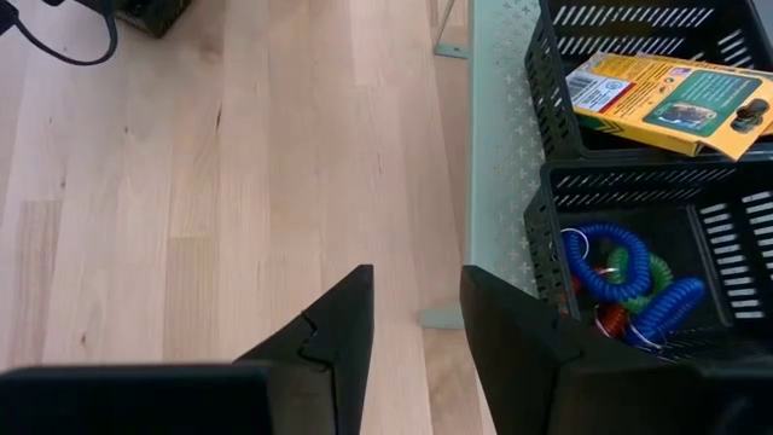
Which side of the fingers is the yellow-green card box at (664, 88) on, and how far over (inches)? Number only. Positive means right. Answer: +6.4
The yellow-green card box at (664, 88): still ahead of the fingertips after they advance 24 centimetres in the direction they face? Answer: No.
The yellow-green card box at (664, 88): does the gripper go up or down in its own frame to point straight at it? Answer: up
